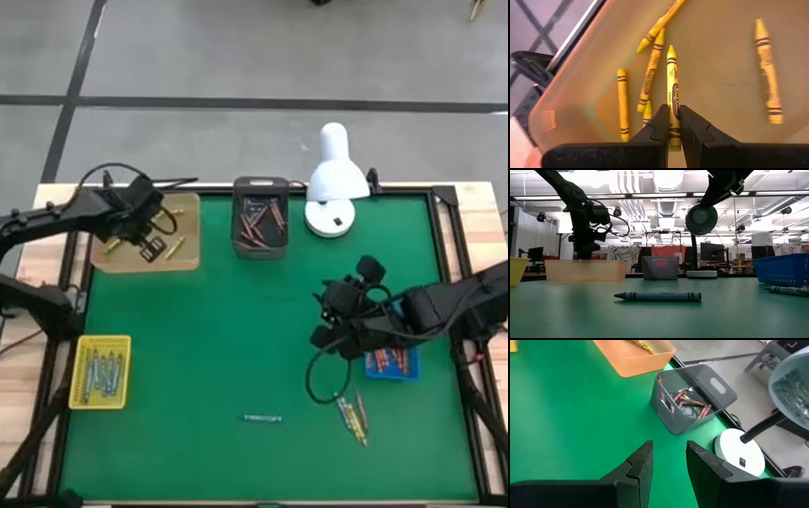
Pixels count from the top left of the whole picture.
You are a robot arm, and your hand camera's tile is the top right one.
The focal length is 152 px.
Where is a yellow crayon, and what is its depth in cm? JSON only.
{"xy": [672, 88], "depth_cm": 10.6}
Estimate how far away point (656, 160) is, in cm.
3.7
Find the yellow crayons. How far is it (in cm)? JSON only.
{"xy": [764, 70], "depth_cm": 13.3}
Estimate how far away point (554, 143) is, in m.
0.138
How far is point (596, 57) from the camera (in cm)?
14.5
